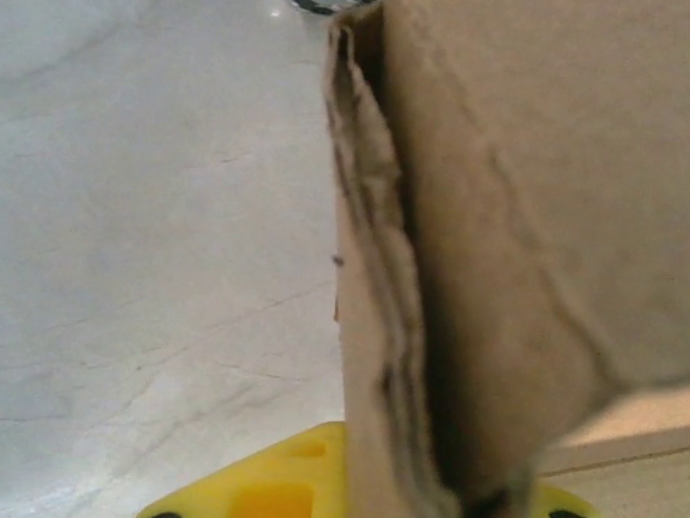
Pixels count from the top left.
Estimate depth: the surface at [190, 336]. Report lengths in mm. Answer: Approx. 280 mm.
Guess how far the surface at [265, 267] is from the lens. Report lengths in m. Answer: Approx. 0.295 m.
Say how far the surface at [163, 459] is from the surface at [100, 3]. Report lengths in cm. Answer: Approx. 21.8 cm.
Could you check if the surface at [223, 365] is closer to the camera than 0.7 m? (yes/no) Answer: Yes.
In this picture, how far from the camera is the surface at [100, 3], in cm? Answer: Approx. 23.8 cm.
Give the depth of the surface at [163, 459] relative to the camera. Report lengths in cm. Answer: Approx. 28.2 cm.
